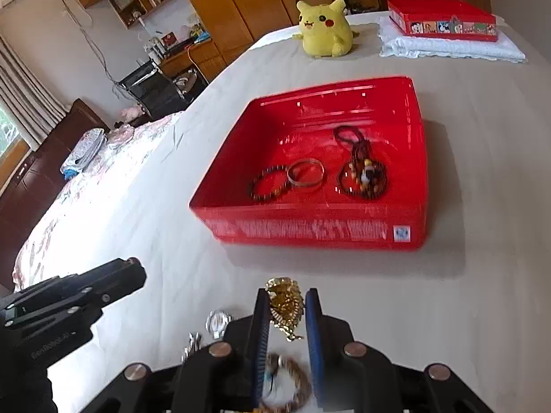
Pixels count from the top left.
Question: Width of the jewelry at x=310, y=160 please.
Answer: 5.3 cm

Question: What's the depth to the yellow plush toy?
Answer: 50.8 cm

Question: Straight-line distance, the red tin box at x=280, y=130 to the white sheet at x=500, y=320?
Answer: 41.1 cm

